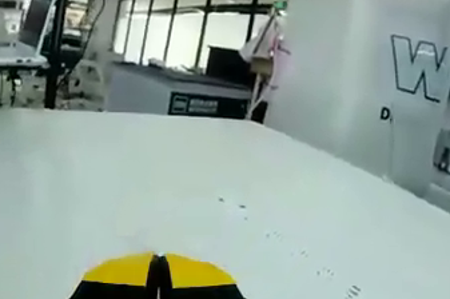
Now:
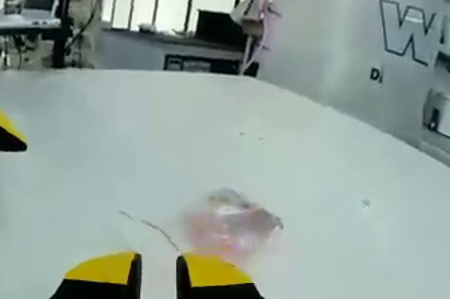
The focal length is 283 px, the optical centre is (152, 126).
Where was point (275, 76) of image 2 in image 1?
[283, 117]
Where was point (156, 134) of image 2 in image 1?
[121, 197]
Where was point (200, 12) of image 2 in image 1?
[211, 48]
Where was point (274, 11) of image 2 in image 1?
[284, 49]
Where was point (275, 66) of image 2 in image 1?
[284, 105]
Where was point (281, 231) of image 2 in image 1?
out of view
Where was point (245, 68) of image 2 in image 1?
[252, 108]
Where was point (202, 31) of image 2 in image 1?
[212, 67]
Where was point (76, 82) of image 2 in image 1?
[58, 126]
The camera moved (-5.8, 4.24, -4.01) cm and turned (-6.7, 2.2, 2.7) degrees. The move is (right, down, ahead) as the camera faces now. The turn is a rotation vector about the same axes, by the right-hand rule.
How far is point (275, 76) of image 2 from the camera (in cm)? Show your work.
In image 1: (283, 117)
Lens distortion: too large to triangulate
Depth ≈ 263.8 cm
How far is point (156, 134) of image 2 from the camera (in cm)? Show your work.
In image 1: (121, 197)
Lens distortion: small
With the camera's turn undone = (121, 197) rotated by (6.7, -2.2, -2.7) degrees = (113, 165)
Disparity in x = 113 - 156 = -43 px
Pixels from centre = 113 - 152 = -39 px
Depth = (focal length × move right - pixels from centre × move ahead) / disparity = (283 × (-5.8) - (-39) × (-4.01)) / (-43) = (-1641.4 - 156.39) / (-43) = -1797.79 / (-43) = 41.8 cm
